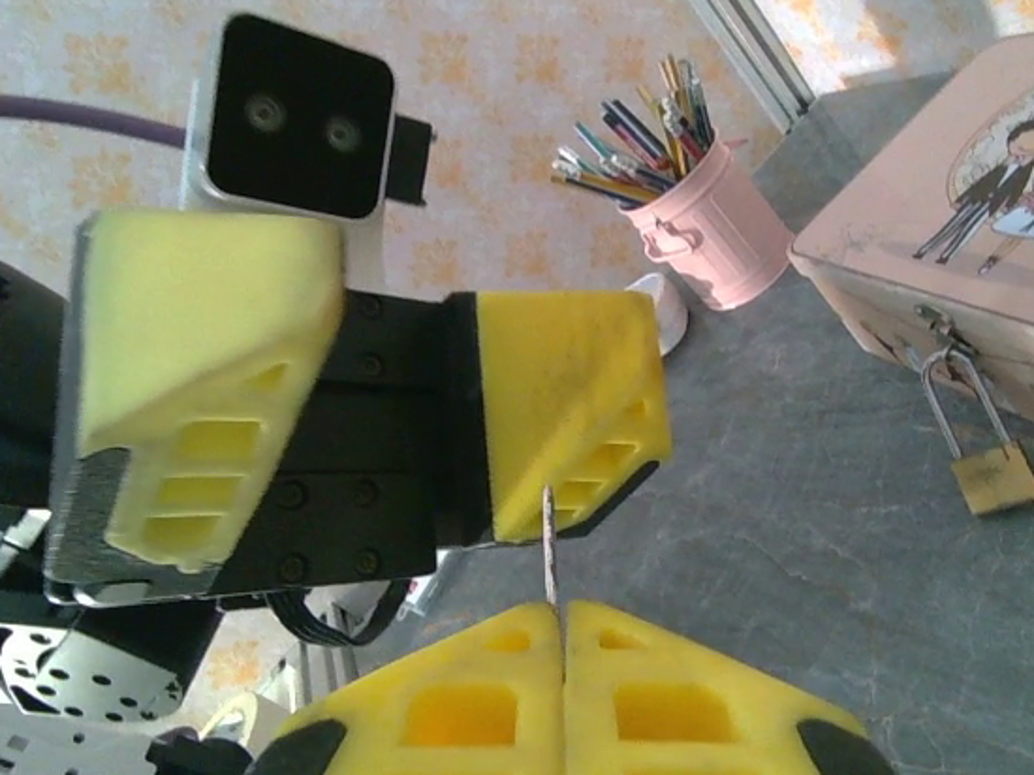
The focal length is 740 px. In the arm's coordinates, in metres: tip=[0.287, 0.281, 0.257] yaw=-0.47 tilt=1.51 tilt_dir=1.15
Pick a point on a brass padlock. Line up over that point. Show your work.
Brass padlock: at (997, 474)
Where the gripper would land: below the image
Error right in the image ≈ 0.061 m
Error up in the image ≈ 0.186 m
Image right, in the arm's axes = (cos(yaw), sin(yaw)) = (cos(-0.47), sin(-0.47)) = (0.892, -0.453)
Image up, in the arm's axes = (-sin(yaw), cos(yaw)) = (0.453, 0.892)
Move = error right · image right + error up · image up = 0.061 · (0.892, -0.453) + 0.186 · (0.453, 0.892) = (0.139, 0.138) m
Goal = tip + move = (0.287, 0.281) + (0.139, 0.138) = (0.426, 0.419) m
Length of the move = √(0.139² + 0.138²) = 0.196 m
Lined up already (within 0.02 m)? 0.196 ≥ 0.02, so no
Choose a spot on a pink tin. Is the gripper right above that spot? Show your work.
Pink tin: at (1012, 200)
Where the gripper would land: below the image
Error right in the image ≈ 0.135 m
Error up in the image ≈ 0.254 m
Image right, in the arm's axes = (cos(yaw), sin(yaw)) = (cos(-0.47), sin(-0.47)) = (0.892, -0.453)
Image up, in the arm's axes = (-sin(yaw), cos(yaw)) = (0.453, 0.892)
Move = error right · image right + error up · image up = 0.135 · (0.892, -0.453) + 0.254 · (0.453, 0.892) = (0.235, 0.165) m
Goal = tip + move = (0.287, 0.281) + (0.235, 0.165) = (0.522, 0.446) m
Length of the move = √(0.235² + 0.165²) = 0.287 m
Lined up (within 0.02 m)? 0.287 ≥ 0.02, so no
